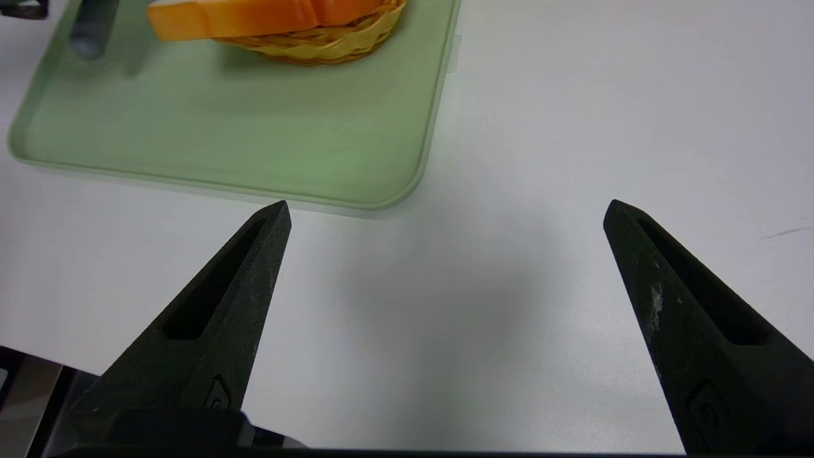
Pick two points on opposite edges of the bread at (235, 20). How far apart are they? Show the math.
Actual span ~ 12.3 cm
Edges: (149, 20), (352, 20)
Span in the image = 352 - 149 = 203 px
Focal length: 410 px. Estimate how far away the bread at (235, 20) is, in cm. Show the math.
Depth = focal length * actual span / span in the image = 410 * 12.3 / 203 = 24.8 cm
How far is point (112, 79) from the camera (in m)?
0.361
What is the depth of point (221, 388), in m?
0.075
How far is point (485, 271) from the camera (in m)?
0.243
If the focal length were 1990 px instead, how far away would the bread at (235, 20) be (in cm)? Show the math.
Depth = focal length * actual span / span in the image = 1990 * 12.3 / 203 = 120.6 cm
